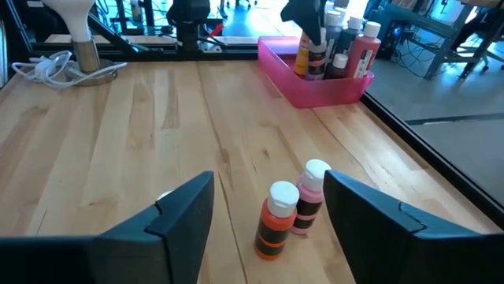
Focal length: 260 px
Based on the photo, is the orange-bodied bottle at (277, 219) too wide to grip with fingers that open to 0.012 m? yes
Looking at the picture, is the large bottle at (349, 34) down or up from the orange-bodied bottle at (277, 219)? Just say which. up
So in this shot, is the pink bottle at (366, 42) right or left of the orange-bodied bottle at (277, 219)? right
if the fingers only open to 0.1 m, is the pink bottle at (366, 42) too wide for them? no
